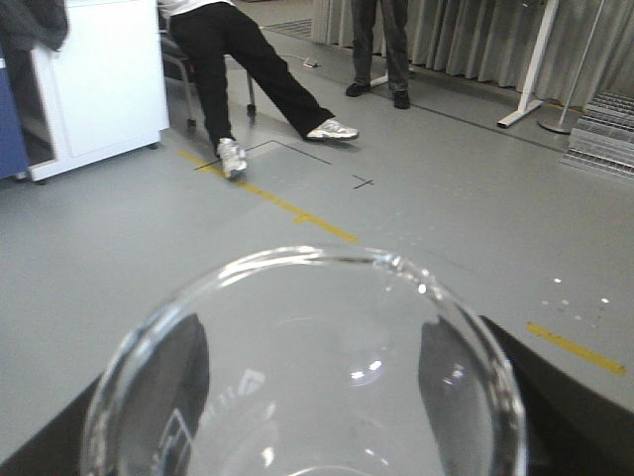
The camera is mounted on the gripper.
Query: Please verify whether the lens is less than 200cm from the surface at (313, 104). Write 1 for yes and 0 for no.
Result: 0
Query: Please verify whether the lens is less than 300cm from the surface at (90, 149). Write 1 for yes and 0 for no.
Result: 1
Query: Please verify whether the lens is less than 400cm from the surface at (93, 297). Write 1 for yes and 0 for no.
Result: 1
